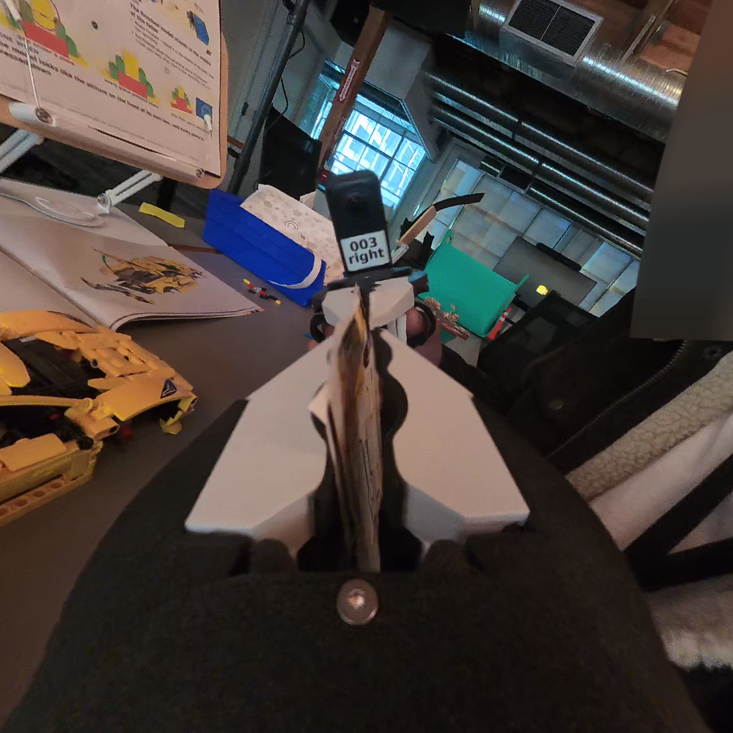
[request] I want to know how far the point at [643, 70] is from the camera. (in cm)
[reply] approx. 261.9 centimetres
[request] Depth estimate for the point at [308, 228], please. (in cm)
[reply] approx. 75.3 centimetres
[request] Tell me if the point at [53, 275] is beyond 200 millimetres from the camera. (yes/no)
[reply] yes
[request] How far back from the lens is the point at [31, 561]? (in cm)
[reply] approx. 16.8 centimetres
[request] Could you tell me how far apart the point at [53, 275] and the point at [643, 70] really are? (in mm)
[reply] approx. 4005 millimetres
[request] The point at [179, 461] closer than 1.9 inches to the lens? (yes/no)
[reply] no
